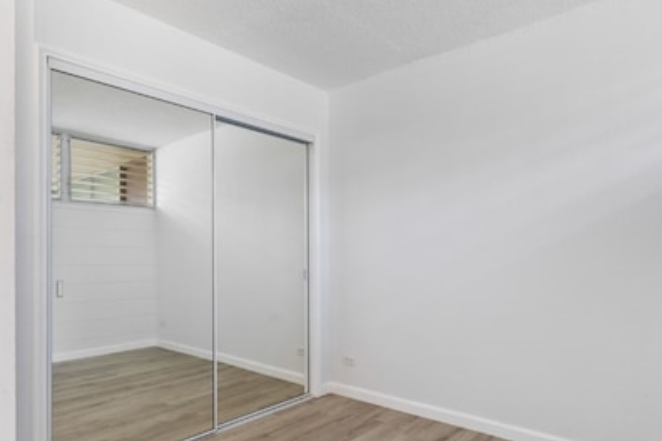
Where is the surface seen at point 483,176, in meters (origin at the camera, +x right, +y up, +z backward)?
(1.02, 0.29, -3.00)

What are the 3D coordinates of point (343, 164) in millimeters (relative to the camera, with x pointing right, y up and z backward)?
(102, 463, -3771)

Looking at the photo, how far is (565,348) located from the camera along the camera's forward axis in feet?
8.65

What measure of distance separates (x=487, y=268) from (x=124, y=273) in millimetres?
2599

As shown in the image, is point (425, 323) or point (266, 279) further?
point (266, 279)

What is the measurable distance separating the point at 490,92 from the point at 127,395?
3.38 meters

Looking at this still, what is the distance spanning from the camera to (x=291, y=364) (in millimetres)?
3775

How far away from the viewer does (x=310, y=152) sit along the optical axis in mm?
3824

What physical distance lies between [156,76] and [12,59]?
2.37ft

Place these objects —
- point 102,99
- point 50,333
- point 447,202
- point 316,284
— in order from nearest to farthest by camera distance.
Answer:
point 50,333, point 102,99, point 447,202, point 316,284

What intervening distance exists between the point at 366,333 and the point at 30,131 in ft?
8.67

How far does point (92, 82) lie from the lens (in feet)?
7.94

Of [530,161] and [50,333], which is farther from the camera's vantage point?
[530,161]

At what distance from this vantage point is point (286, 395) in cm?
355

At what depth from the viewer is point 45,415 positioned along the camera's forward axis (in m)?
2.07

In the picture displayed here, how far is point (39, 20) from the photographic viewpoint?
2185 millimetres

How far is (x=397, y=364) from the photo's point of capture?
3343 mm

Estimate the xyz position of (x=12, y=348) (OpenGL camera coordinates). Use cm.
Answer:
(-154, -62, -203)

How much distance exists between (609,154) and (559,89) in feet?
1.65

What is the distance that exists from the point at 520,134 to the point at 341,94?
5.14 ft

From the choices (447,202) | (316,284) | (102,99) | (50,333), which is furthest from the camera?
(316,284)

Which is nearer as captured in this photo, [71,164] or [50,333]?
[50,333]

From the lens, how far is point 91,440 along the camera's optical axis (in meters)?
2.58
